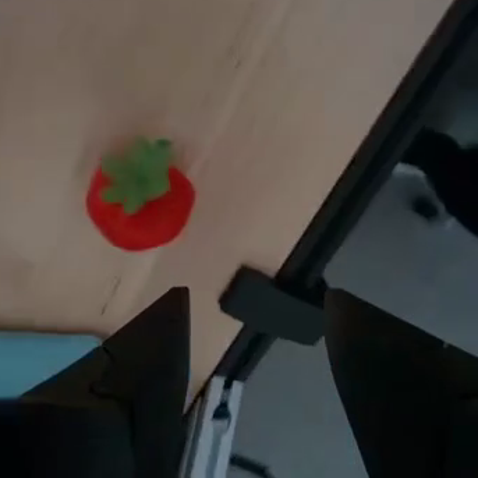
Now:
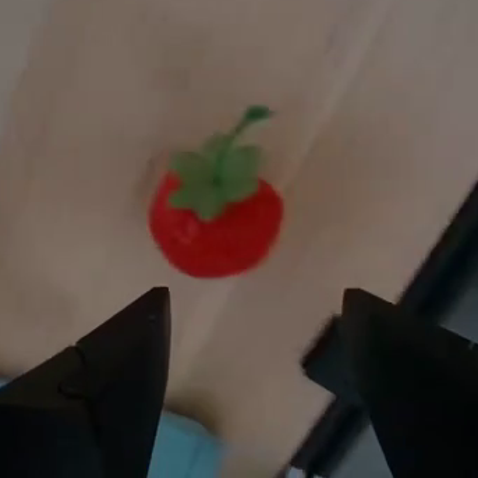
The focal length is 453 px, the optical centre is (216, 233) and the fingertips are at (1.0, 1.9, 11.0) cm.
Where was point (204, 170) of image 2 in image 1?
[130, 170]
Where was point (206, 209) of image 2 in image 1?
[131, 205]
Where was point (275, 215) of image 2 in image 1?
[186, 203]
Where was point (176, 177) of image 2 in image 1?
[106, 176]
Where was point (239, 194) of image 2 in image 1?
[156, 194]
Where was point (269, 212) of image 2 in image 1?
[183, 202]
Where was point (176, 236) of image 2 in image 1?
[110, 222]
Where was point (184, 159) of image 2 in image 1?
[111, 162]
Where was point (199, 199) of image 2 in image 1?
[125, 196]
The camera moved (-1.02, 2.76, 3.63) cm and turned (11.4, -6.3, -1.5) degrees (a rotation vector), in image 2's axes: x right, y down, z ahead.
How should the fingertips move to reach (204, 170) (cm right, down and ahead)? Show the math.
Match in image 1: (130, 170)
Lens distortion: small
Without the rotation = (130, 170) rotated by (-11.4, 6.3, 1.5) degrees = (182, 259)
Disparity in y = 259 - 170 = 89 px
Pixels from centre = 259 - 233 = 26 px
Depth = (focal length * move down - pixels from centre * move ahead) / disparity = (453 * 2.76 - 26 * 3.63) / 89 = (1250.28 - 94.38) / 89 = 1155.9 / 89 = 13.0 cm
Right of the camera = (x - centre x) * depth / focal length = (204 - 216) * 13.0 / 453 = -0.3 cm
Down from the camera = (y - centre y) * depth / focal length = (170 - 233) * 13.0 / 453 = -1.8 cm
Offset = (right, down, depth) - fingertips = (-0.3, -1.8, 13.0) - (1.0, 1.9, 11.0) = (-1.3, -3.7, 2.0) cm
Is that point where the fingertips would close? no
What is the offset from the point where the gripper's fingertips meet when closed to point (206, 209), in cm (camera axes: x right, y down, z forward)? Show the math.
Match in image 1: (131, 205)
Lens distortion: small
Without the rotation = (131, 205) rotated by (-11.4, 6.3, 1.5) degrees = (181, 294)
Disparity in y = 294 - 209 = 85 px
Pixels from centre = 294 - 233 = 61 px
Depth = (focal length * move down - pixels from centre * move ahead) / disparity = (453 * 2.76 - 61 * 3.63) / 85 = (1250.28 - 221.43) / 85 = 1028.85 / 85 = 12.1 cm
Right of the camera = (x - centre x) * depth / focal length = (206 - 216) * 12.1 / 453 = -0.3 cm
Down from the camera = (y - centre y) * depth / focal length = (209 - 233) * 12.1 / 453 = -0.6 cm
Offset = (right, down, depth) - fingertips = (-0.3, -0.6, 12.1) - (1.0, 1.9, 11.0) = (-1.3, -2.5, 1.1) cm
Is that point where the fingertips would close? no
